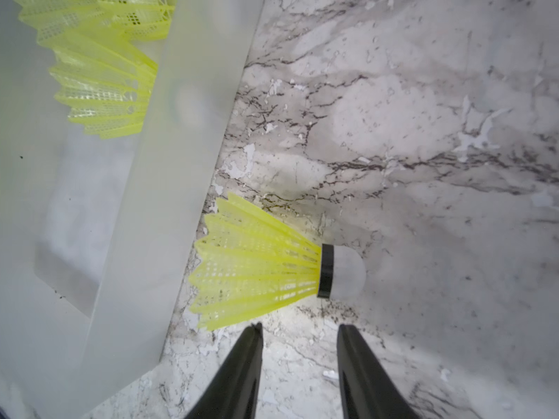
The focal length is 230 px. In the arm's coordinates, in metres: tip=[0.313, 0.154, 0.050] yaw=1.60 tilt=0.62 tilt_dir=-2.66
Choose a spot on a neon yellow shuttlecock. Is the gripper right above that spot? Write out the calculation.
Neon yellow shuttlecock: pixel (104, 73)
Spot straight below the gripper: (317, 308)
Error right in the picture: about -0.111 m
Error up in the picture: about 0.124 m
Picture right, in the arm's axes = (cos(yaw), sin(yaw)) = (cos(1.60), sin(1.60)) = (-0.029, 1.000)
Picture up, in the arm's axes = (-sin(yaw), cos(yaw)) = (-1.000, -0.029)
Move = error right * picture right + error up * picture up = -0.111 * (-0.029, 1.000) + 0.124 * (-1.000, -0.029) = (-0.121, -0.115) m
Target = tip + move = (0.313, 0.154) + (-0.121, -0.115) = (0.192, 0.039) m
Length of the move = sqrt((-0.121)^2 + (-0.115)^2) = 0.167 m
Lined up (within 0.02 m)? 0.167 >= 0.02, so no
